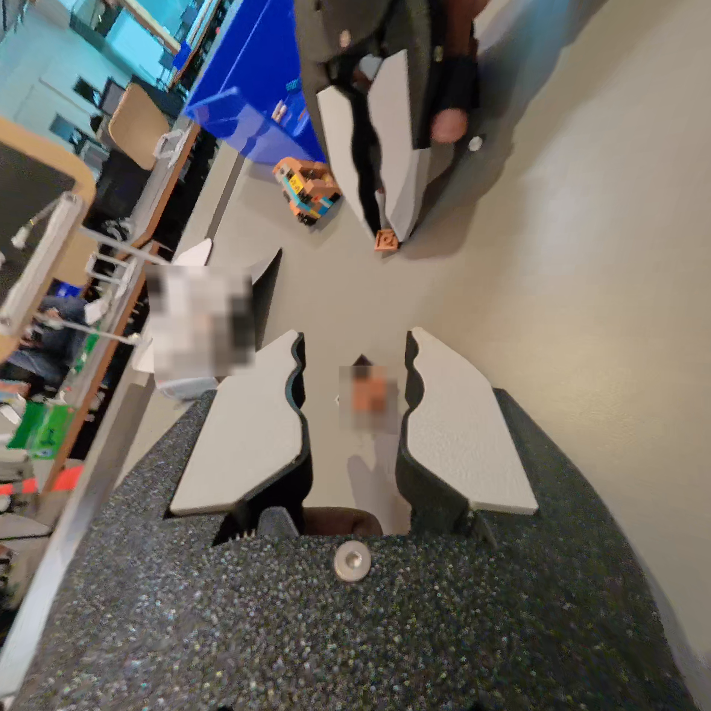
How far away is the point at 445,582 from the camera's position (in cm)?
4.7

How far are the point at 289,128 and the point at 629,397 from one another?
1.633 feet

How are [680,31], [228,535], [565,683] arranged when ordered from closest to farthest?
[565,683] → [228,535] → [680,31]

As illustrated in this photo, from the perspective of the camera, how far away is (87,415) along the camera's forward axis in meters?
1.493

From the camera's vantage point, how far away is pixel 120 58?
15.653ft

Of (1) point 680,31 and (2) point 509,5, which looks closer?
(1) point 680,31

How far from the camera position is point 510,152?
180 millimetres

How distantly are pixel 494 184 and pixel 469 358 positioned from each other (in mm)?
109

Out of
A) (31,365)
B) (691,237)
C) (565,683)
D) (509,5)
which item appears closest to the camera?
(565,683)

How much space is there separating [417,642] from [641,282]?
0.147 metres

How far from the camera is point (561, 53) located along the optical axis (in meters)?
0.179

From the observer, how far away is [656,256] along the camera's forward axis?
11.9 centimetres

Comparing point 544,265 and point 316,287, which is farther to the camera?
point 316,287

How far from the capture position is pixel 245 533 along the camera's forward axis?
66 mm

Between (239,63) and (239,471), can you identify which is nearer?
(239,471)

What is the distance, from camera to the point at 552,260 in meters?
0.144

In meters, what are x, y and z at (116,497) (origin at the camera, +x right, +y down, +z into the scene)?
(-0.050, 0.030, 0.063)

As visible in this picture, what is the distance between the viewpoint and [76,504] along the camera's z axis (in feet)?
1.568

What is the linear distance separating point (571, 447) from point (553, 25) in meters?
0.257

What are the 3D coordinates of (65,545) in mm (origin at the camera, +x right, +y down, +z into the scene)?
(-425, 279, 447)

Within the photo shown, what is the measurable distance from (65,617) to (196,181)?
2266 millimetres

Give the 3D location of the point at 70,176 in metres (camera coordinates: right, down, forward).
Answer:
(-0.421, -0.265, 0.448)

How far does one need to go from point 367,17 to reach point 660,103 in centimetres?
14.0
